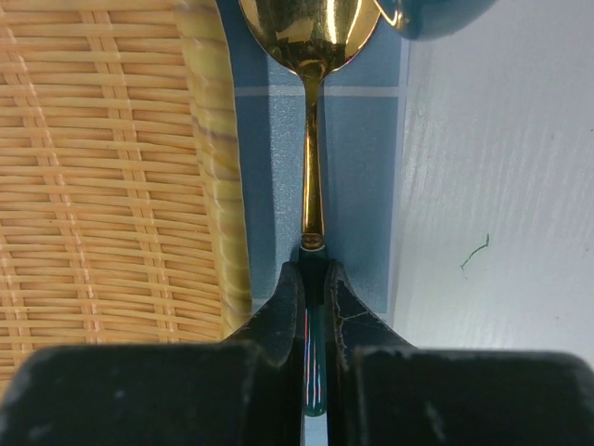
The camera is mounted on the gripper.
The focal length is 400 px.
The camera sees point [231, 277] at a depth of 13.3 cm.
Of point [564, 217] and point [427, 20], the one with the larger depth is point [564, 217].
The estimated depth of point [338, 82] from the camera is 12.2 cm.
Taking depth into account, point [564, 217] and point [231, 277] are 12.2 cm apart.
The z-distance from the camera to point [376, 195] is 13.8 cm.
